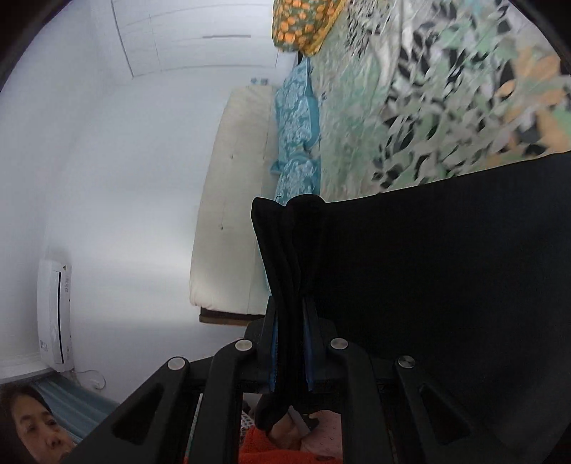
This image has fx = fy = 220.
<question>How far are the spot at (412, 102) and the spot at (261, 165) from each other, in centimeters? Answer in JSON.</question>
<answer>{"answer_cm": 101.4}</answer>
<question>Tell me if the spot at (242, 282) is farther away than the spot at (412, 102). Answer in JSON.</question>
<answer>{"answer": true}</answer>
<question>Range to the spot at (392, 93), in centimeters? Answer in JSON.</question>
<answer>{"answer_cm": 32.3}</answer>
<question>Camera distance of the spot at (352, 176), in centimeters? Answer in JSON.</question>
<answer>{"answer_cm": 52.5}</answer>
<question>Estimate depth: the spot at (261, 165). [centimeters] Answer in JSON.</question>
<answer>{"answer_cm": 119.2}</answer>
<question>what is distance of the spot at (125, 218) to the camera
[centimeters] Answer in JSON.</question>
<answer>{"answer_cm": 117.3}</answer>
